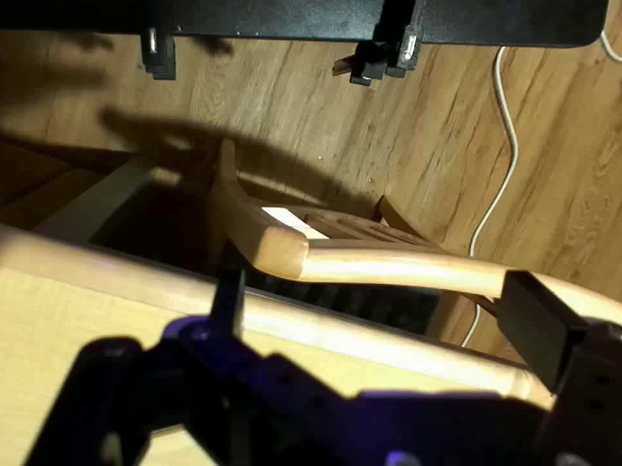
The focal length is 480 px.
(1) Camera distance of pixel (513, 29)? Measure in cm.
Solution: 45.9
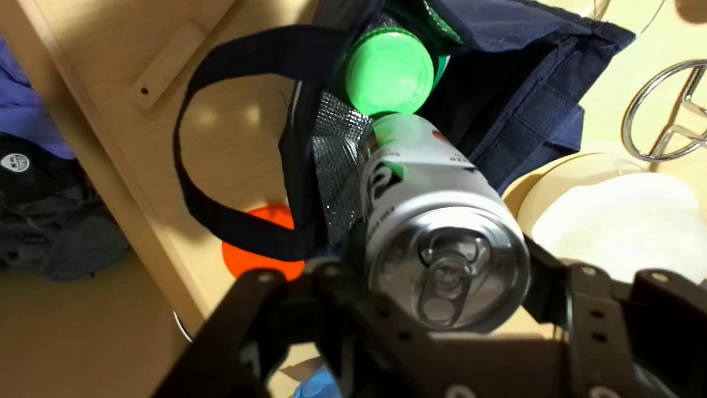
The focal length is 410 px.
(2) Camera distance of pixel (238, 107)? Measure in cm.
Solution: 46.6
